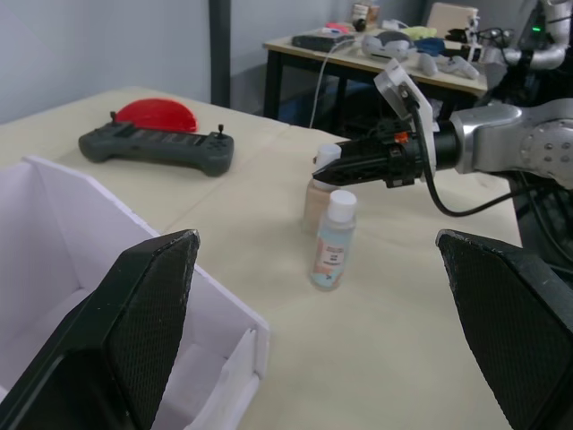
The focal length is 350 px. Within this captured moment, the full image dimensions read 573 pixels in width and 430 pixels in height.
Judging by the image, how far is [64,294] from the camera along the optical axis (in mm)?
285

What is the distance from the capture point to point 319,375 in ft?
0.90

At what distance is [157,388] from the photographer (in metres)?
0.07

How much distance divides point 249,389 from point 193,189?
0.963 feet

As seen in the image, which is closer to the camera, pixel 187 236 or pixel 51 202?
pixel 187 236

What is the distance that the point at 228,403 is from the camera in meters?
0.21

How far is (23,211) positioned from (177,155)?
0.862ft

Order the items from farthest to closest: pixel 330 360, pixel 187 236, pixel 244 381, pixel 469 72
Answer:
pixel 469 72 > pixel 330 360 > pixel 244 381 > pixel 187 236

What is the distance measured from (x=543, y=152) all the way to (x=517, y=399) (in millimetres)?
319

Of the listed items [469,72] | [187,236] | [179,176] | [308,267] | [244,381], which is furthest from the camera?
[469,72]

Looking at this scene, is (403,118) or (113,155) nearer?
(403,118)

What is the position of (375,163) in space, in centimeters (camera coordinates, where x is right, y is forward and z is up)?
(8.9, 34.4, 4.7)

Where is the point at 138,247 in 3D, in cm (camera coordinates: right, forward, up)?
(-3.3, 8.0, -0.8)

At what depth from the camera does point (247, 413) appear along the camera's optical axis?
0.25 m

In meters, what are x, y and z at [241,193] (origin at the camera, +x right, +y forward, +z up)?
(-0.057, 0.476, 0.024)

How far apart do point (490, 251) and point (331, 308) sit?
267 mm

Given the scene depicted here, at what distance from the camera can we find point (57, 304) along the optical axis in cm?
28.2

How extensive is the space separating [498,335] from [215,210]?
0.39m

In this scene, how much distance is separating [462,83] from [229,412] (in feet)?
3.98

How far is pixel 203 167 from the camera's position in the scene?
49.2 centimetres

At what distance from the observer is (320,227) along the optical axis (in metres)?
0.32

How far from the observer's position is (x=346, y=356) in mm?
290
